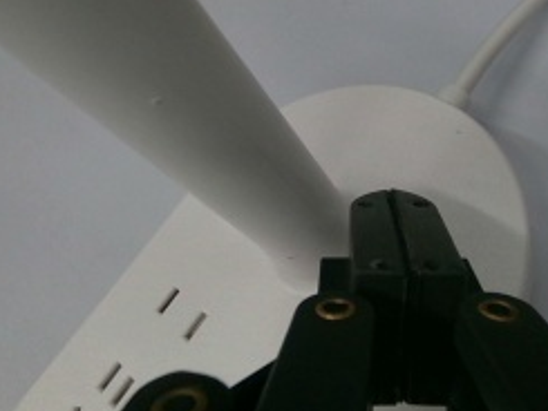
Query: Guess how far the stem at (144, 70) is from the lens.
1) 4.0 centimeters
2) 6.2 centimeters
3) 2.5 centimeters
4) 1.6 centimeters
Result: 2
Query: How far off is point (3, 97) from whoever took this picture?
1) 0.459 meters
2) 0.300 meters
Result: 2
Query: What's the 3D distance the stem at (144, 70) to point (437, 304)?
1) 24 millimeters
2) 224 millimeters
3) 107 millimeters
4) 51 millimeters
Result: 4
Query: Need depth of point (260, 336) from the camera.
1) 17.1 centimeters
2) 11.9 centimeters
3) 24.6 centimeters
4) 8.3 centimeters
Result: 2
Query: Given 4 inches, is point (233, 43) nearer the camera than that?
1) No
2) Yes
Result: 1
